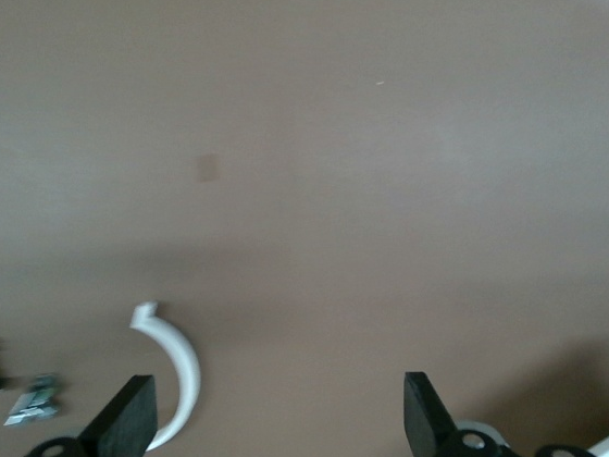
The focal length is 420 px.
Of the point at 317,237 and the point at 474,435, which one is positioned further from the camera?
the point at 317,237

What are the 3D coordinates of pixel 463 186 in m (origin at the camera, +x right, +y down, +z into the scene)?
(0.185, -0.049, 0.485)

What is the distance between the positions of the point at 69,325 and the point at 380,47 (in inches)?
18.77

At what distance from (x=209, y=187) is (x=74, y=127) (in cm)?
16.4

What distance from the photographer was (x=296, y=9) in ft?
1.520

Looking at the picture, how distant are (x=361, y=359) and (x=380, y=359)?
22 mm

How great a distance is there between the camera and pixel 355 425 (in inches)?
19.90

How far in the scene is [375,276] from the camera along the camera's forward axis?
0.491 metres

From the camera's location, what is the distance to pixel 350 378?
500 mm

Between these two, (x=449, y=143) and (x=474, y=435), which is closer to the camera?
(x=474, y=435)

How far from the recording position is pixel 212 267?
1.592 ft

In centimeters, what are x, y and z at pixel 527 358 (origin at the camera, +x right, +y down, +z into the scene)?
(26.9, 15.7, 50.3)

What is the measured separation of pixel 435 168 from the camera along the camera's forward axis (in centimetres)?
48.2

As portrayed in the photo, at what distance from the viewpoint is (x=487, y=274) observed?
49.4 cm

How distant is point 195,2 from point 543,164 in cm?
43.6

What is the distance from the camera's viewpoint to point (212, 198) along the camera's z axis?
479mm

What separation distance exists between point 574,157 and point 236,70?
1.323 feet

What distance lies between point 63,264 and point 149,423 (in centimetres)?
40.3

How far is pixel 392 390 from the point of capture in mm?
503

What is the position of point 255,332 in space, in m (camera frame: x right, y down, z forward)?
(-0.058, 0.121, 0.493)

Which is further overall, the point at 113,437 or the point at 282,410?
the point at 282,410
